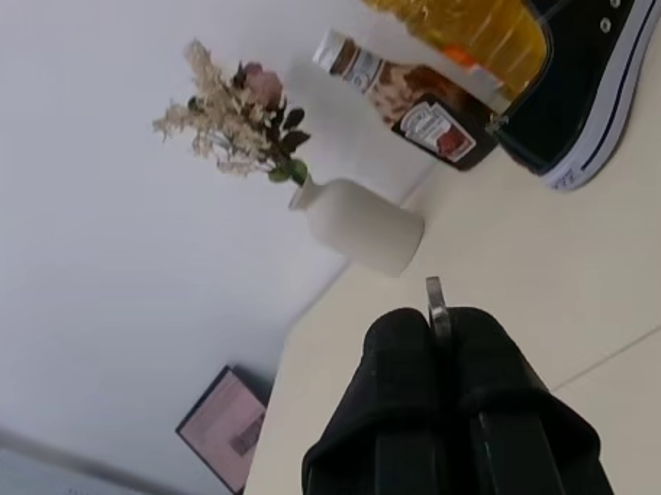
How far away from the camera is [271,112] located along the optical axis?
599mm

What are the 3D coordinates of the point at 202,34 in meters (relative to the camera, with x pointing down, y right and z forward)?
(-0.224, -0.133, 0.619)

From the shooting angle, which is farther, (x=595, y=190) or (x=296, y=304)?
(x=296, y=304)

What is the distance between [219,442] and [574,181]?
98.1 centimetres

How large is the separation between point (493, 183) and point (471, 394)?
47.1 centimetres

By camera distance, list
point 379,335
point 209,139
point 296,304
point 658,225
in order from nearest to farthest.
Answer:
point 379,335
point 658,225
point 209,139
point 296,304

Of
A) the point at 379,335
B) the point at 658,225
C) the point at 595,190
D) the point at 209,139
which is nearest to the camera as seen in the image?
the point at 379,335

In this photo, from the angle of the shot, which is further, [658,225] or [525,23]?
[525,23]

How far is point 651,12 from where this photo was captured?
386 millimetres

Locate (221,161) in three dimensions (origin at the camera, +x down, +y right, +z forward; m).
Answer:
(-0.088, -0.112, 0.604)

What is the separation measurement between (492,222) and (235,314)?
0.57 meters

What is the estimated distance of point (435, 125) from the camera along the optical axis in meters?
0.54

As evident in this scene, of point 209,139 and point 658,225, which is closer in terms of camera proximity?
point 658,225

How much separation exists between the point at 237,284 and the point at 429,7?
534 mm

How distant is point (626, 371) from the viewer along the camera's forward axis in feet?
0.89

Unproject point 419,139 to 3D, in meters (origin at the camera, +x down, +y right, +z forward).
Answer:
(-0.106, 0.088, 0.564)

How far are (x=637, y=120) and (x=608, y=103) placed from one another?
2.2 centimetres

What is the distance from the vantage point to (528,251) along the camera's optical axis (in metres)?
0.40

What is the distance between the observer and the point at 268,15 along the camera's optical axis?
591mm

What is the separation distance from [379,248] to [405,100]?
155 mm

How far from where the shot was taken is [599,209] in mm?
352

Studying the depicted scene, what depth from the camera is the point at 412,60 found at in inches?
23.39

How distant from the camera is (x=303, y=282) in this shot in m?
0.86
